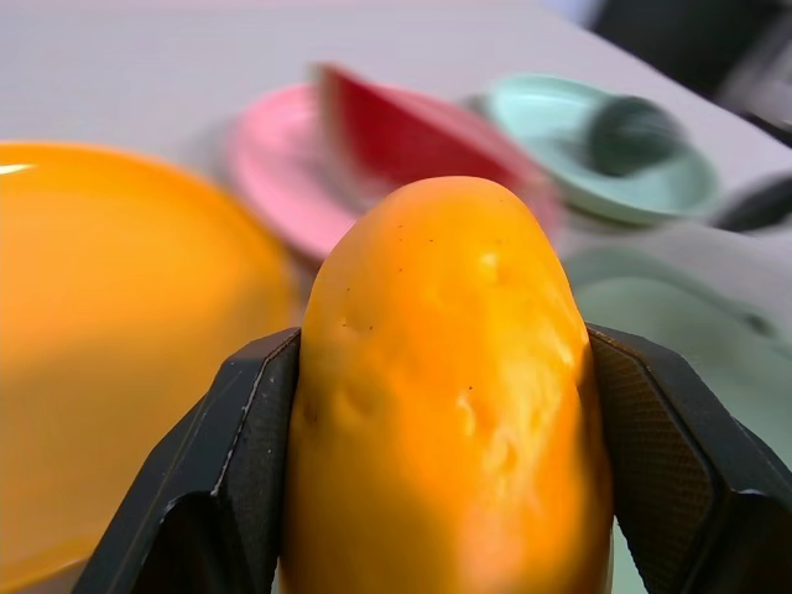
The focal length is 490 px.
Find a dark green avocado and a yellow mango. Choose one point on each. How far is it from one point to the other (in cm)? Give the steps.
Dark green avocado: pixel (631, 135), depth ≈ 33.5 cm
Yellow mango: pixel (449, 470), depth ≈ 6.4 cm
Difference across the image ≈ 20.7 cm
Depth difference = 33.5 − 6.4 = 27.1 cm
Total distance = √(difference across the image² + depth difference²) = √(20.7² + 27.1²) = 34.1 cm
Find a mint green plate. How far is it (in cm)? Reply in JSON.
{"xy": [683, 194], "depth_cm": 36.5}
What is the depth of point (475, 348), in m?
0.072
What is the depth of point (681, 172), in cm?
38.2
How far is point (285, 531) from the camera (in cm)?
7.4
